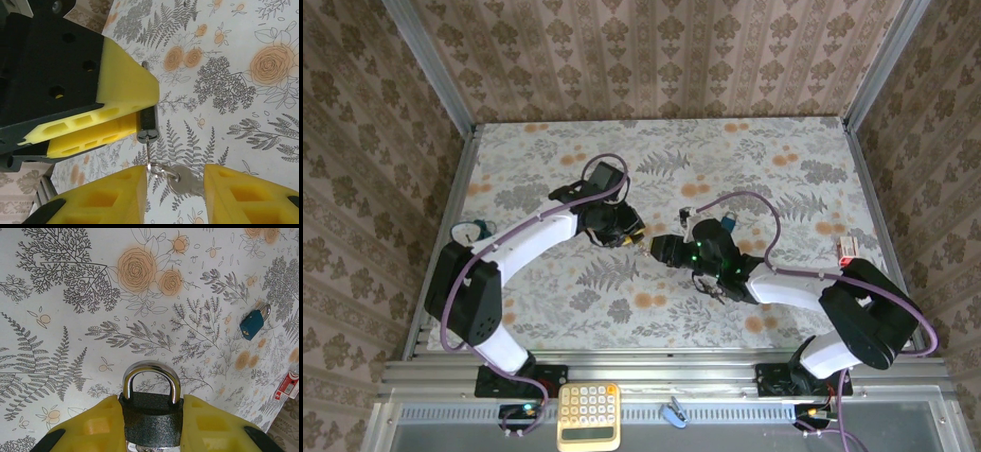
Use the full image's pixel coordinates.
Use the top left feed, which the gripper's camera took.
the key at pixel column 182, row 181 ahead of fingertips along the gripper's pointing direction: 9.3 centimeters.
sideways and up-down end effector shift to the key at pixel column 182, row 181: 1.0 centimeters right / 10.6 centimeters down.
